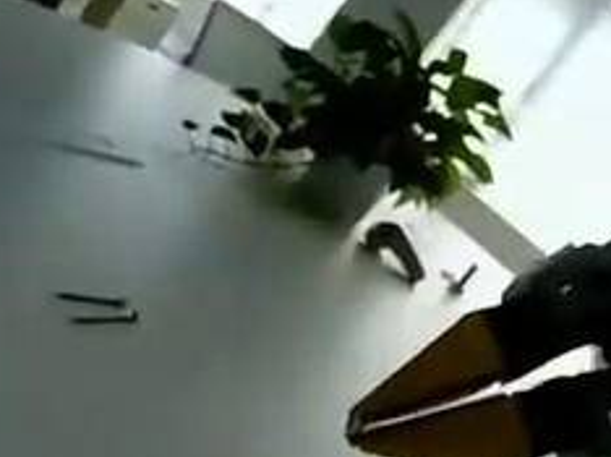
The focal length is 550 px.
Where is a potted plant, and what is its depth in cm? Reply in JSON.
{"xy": [377, 121], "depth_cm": 85.9}
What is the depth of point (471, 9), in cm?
266.4
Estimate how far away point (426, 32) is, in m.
2.722
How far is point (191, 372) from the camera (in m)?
0.344
